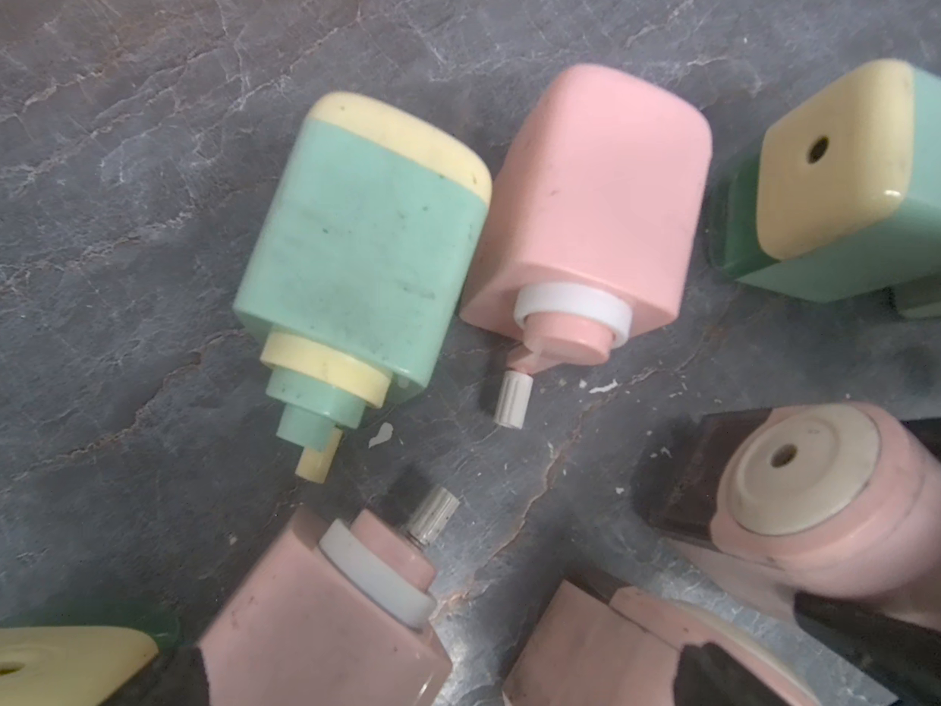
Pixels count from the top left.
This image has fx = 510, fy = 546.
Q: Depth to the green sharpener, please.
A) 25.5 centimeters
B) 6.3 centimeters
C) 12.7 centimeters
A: C
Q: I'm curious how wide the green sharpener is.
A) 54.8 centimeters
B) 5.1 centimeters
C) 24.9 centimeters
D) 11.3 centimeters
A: B
